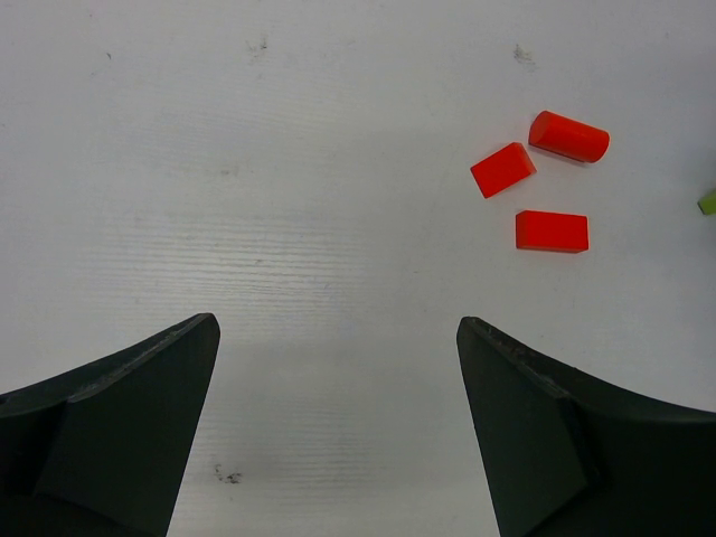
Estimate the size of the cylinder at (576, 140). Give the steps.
Real span ≈ 5.5 cm
Opposite edges: (532, 126), (606, 150)
Span in the image = √((606 − 532)² + (150 − 126)²) = 78 px
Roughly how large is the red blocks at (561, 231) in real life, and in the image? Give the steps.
Real span ≈ 5.2 cm
Opposite edges: (516, 228), (587, 234)
Span in the image = √((587 − 516)² + (234 − 228)²) = 71 px
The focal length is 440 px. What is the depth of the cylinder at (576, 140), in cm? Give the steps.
Distance from the camera = focal length × real span / span in the image = 440 × 5.5 / 78 = 31.0 cm
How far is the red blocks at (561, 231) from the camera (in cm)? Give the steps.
Distance from the camera = focal length × real span / span in the image = 440 × 5.2 / 71 = 32.2 cm
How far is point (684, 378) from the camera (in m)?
0.325
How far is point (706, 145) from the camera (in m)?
0.354
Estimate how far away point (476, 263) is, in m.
0.302
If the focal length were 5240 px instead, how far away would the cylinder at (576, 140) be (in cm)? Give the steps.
Distance from the camera = focal length × real span / span in the image = 5240 × 5.5 / 78 = 369.5 cm
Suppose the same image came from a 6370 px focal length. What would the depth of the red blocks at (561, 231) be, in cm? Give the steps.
Distance from the camera = focal length × real span / span in the image = 6370 × 5.2 / 71 = 466.5 cm
